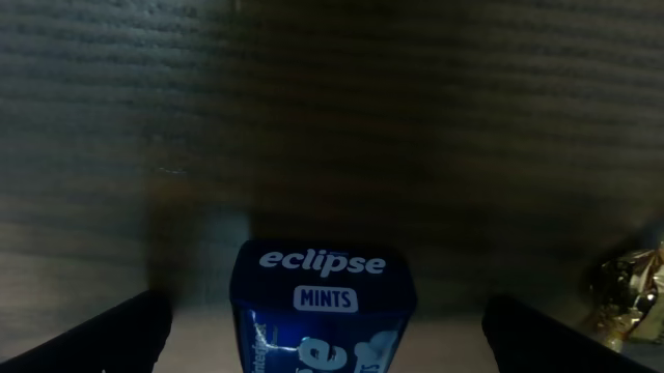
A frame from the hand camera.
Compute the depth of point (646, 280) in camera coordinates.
Roughly 84 mm from the viewpoint.
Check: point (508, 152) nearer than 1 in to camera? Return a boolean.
False
